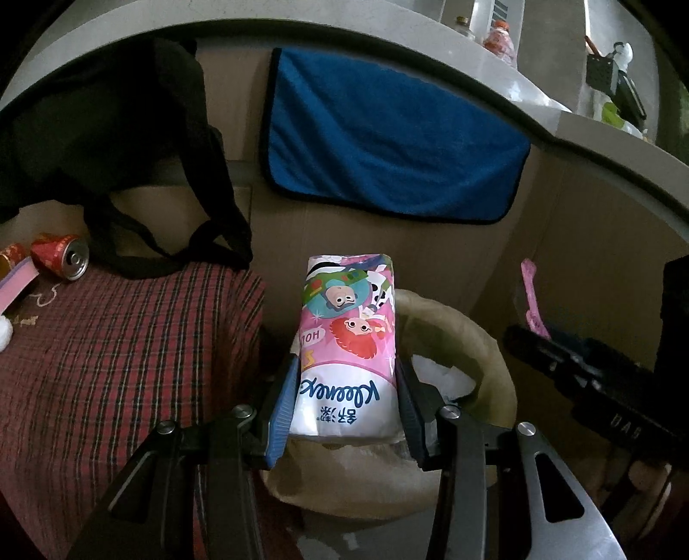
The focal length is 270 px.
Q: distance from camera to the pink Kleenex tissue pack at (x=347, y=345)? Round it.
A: From the lens, the pink Kleenex tissue pack at (x=347, y=345) is about 11 cm away.
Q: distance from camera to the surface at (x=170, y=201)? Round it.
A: From the lens, the surface at (x=170, y=201) is about 24 cm away.
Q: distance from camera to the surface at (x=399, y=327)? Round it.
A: From the lens, the surface at (x=399, y=327) is about 31 cm away.
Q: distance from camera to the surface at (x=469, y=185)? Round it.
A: From the lens, the surface at (x=469, y=185) is about 30 cm away.
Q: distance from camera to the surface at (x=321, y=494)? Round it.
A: From the lens, the surface at (x=321, y=494) is about 15 cm away.
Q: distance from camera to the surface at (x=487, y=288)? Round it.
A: From the lens, the surface at (x=487, y=288) is about 45 cm away.
